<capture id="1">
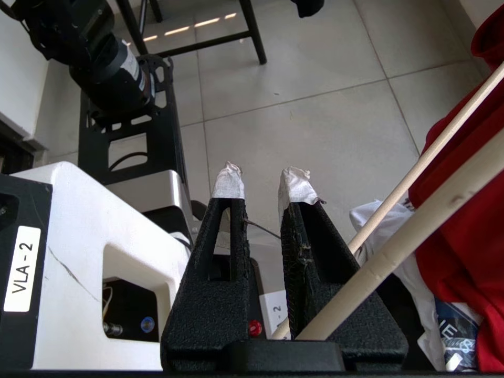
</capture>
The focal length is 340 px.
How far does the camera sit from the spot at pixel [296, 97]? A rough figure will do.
Depth: 115 cm.
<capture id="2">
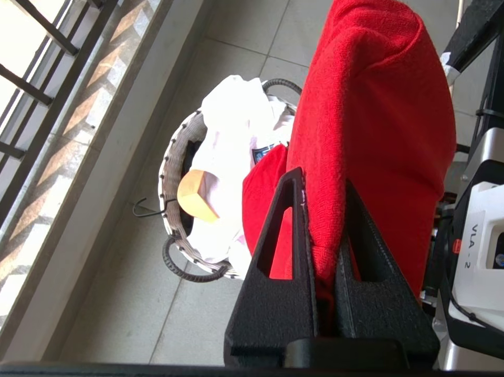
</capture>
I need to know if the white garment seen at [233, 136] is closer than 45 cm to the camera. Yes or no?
No
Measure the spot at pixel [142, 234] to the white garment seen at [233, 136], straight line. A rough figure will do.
About 50 cm.
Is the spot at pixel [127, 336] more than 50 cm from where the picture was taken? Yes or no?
Yes
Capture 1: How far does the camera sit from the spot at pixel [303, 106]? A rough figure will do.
113 cm or so.
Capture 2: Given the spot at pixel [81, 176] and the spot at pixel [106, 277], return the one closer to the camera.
It's the spot at pixel [81, 176].
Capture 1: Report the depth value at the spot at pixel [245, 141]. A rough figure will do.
Approximately 111 cm.
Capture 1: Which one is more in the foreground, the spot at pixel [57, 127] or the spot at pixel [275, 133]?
Pretty sure it's the spot at pixel [275, 133].
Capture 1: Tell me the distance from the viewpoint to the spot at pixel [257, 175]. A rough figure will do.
About 105 cm.
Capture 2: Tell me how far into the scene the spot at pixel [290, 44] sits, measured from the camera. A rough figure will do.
Its depth is about 114 cm.
